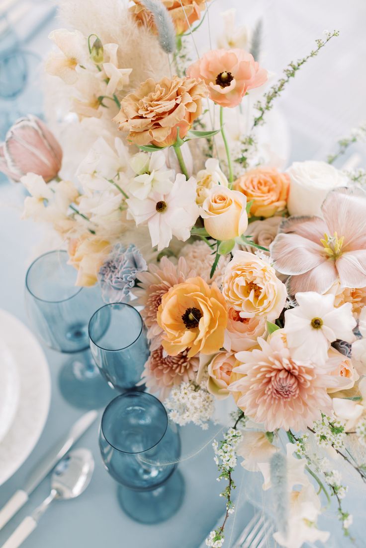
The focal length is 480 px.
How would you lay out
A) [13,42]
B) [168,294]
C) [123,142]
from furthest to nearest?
[13,42] > [123,142] > [168,294]

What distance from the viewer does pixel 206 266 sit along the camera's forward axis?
54cm

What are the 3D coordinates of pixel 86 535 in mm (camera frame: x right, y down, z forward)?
(-129, 349, 637)

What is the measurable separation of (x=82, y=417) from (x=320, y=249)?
430mm

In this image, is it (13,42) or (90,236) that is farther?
(13,42)

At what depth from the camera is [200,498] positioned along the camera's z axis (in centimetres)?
66

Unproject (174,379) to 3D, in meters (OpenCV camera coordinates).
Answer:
(-0.01, 0.12, 0.53)

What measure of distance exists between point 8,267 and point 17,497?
419 mm

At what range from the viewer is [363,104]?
1052 millimetres

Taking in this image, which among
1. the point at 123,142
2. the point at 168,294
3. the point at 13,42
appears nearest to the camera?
the point at 168,294

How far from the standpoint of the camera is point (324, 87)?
1.08m

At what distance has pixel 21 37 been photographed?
1.19 meters

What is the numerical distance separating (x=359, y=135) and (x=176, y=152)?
1.15ft

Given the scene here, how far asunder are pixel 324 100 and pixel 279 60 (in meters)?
0.17

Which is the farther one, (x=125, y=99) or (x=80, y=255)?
(x=80, y=255)

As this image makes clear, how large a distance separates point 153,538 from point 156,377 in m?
0.25

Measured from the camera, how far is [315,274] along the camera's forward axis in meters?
0.48

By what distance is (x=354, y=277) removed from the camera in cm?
45

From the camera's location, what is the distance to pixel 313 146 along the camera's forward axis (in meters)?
0.98

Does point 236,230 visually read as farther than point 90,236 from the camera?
No

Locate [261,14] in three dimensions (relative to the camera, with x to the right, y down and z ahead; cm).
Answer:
(20, -66, 122)

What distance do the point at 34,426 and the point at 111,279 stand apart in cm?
28

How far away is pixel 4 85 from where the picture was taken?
102 centimetres
